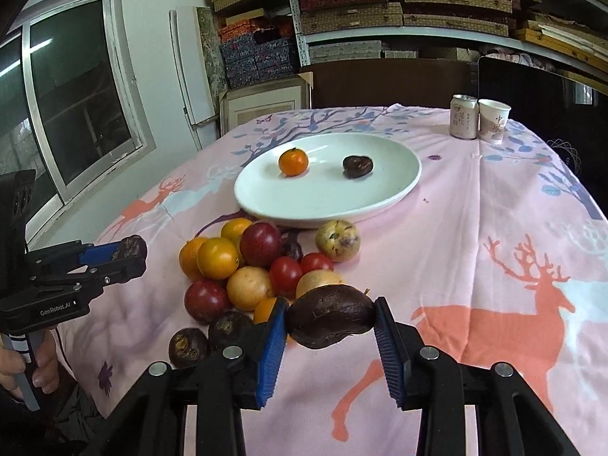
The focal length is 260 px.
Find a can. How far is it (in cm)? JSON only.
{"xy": [464, 114], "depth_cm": 43.3}
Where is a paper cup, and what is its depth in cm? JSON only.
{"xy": [494, 113], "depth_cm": 39.3}
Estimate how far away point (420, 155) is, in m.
0.413
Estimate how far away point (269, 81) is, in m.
1.282
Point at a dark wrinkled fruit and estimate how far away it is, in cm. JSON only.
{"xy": [329, 313], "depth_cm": 10.2}
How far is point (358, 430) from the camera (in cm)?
12.5
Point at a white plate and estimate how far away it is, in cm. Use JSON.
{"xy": [317, 196], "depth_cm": 33.5}
